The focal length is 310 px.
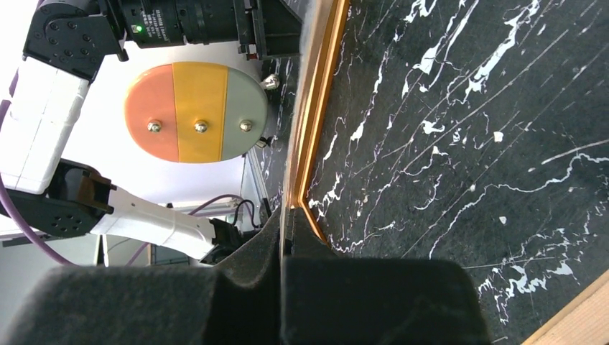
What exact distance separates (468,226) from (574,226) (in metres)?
0.06

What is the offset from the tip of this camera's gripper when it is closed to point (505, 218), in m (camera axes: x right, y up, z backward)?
(0.124, -0.007, -0.030)

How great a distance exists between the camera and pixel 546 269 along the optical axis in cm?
16.0

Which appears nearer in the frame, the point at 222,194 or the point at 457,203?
the point at 457,203

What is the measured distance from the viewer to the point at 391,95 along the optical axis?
0.27 m

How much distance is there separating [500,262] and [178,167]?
31.86 inches

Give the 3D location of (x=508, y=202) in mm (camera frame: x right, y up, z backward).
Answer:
(117, -15, -177)

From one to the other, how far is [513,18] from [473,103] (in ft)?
0.16

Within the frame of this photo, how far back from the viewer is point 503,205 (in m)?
0.18

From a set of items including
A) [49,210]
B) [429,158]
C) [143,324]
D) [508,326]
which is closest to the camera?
[143,324]

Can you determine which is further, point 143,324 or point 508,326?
point 508,326

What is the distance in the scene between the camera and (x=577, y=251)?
5.79 inches

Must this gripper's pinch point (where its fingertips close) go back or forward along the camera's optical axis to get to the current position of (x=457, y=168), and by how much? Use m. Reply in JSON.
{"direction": "forward", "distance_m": 0.059}

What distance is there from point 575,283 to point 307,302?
180 mm

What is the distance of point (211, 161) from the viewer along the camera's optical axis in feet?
2.04

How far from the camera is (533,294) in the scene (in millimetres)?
167

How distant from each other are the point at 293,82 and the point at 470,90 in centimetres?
32.9

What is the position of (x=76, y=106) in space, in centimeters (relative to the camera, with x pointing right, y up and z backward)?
(-24.7, 7.5, -33.3)

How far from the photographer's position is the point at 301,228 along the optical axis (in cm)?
11.0

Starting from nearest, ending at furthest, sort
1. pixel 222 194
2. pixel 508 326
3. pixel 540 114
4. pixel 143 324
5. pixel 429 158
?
pixel 143 324 < pixel 540 114 < pixel 508 326 < pixel 429 158 < pixel 222 194

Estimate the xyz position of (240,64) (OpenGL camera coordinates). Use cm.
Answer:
(-10.6, 18.4, -51.5)

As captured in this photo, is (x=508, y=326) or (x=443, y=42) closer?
(x=508, y=326)

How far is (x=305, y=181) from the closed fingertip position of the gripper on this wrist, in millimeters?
302

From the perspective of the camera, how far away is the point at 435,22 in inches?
8.56

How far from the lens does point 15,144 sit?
341 mm

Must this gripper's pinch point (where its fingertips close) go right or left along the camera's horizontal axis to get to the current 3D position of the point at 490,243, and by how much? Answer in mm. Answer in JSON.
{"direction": "right", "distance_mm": 122}
